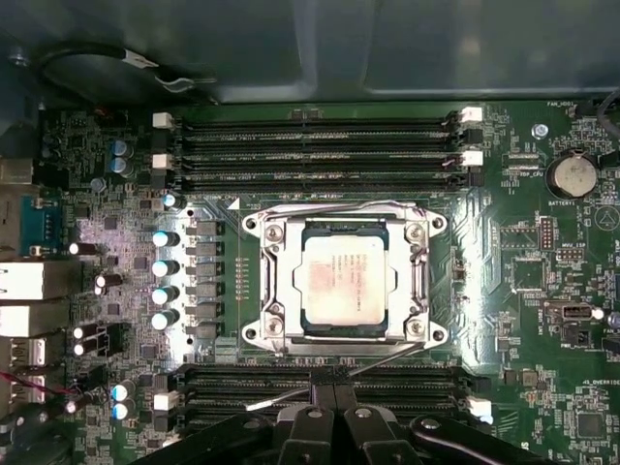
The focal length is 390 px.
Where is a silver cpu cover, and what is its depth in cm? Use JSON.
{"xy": [345, 285], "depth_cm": 18.6}
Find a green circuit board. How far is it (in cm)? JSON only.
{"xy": [519, 249], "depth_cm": 19.1}
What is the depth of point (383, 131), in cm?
19.4
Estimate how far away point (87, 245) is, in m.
0.196
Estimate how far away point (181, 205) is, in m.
0.199
